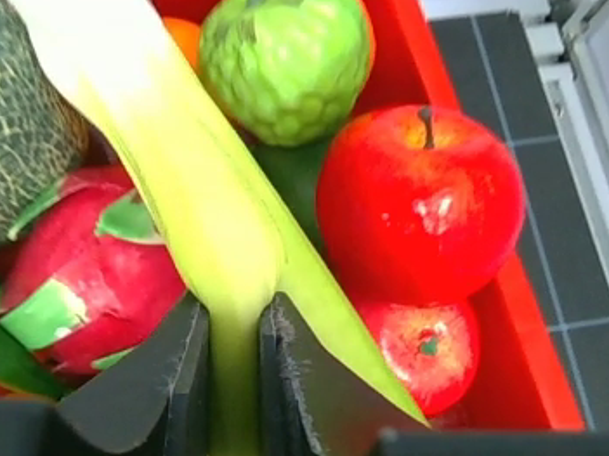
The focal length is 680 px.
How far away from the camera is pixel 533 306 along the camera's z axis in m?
0.294

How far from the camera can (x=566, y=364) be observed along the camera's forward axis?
0.368m

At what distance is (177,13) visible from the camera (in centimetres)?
36.3

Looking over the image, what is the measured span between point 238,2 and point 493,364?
19.1 centimetres

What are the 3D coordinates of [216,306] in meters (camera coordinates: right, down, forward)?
(-0.017, 0.015, 0.127)

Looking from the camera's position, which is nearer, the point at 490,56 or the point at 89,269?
the point at 89,269

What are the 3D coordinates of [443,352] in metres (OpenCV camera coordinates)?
(0.057, 0.051, 0.285)

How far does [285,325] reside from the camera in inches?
4.60

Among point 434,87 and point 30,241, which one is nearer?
point 30,241

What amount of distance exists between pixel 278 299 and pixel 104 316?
143 mm

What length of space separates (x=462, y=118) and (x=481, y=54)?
17.0 cm

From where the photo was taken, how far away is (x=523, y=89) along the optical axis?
41.6 centimetres

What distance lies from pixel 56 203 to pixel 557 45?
12.85 inches

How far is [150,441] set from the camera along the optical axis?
0.066 metres

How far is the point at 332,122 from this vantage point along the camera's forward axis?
0.294m

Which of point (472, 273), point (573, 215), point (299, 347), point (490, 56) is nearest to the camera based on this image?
point (299, 347)

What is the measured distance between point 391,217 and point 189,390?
6.61 inches

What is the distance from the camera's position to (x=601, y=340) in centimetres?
37.5

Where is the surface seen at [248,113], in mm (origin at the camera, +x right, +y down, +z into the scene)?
(-23, -47, 277)

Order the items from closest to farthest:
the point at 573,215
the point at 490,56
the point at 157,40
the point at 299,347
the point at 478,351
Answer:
the point at 299,347 → the point at 157,40 → the point at 478,351 → the point at 573,215 → the point at 490,56

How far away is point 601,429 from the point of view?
35mm

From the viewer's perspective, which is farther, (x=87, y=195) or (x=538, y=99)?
(x=538, y=99)

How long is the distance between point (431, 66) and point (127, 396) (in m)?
0.271
